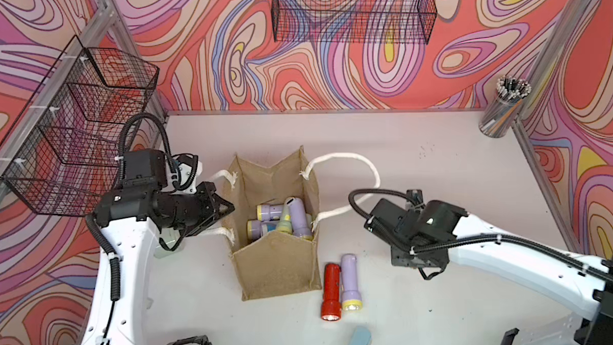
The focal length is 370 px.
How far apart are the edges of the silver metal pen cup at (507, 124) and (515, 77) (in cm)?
13.8
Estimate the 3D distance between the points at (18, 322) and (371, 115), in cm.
101.5
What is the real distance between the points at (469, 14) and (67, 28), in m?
0.984
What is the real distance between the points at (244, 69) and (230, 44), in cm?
9.4
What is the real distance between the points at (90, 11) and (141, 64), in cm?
21.0
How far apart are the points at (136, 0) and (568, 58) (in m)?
1.161
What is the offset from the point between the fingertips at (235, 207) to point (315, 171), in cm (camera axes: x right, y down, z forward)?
16.1, -7.1, 3.7
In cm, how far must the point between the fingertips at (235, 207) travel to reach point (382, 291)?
39.9
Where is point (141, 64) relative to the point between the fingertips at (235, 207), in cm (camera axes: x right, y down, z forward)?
-23.9, -31.2, 9.7
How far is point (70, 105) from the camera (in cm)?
78.2
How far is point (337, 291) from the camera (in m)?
0.845
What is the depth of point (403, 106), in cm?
125.1
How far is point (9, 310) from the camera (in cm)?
66.7
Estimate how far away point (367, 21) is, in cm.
103.0
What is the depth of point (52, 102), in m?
0.721
